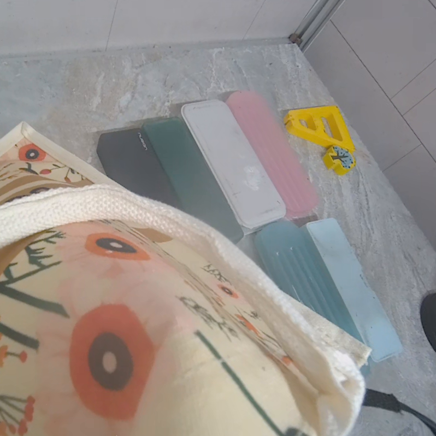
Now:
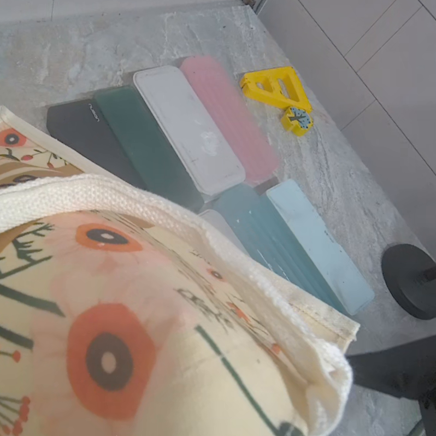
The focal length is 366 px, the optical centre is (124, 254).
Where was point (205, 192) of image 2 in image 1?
[245, 224]
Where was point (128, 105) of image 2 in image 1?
[175, 136]
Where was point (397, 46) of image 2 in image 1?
out of view
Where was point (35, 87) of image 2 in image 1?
[88, 113]
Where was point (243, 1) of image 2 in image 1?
[290, 39]
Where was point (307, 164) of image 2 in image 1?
[347, 203]
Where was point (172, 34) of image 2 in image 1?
[219, 68]
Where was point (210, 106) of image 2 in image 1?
[254, 141]
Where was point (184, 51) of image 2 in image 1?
[231, 85]
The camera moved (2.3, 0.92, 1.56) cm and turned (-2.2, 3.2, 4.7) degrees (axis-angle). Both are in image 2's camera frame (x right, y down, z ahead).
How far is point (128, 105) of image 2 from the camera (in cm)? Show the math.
In image 1: (175, 136)
Lens distortion: small, but non-square pixels can throw off triangulation
Estimated depth: about 48.9 cm
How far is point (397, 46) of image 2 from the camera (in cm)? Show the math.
In image 1: out of view, so can't triangulate
Estimated depth: about 64.7 cm
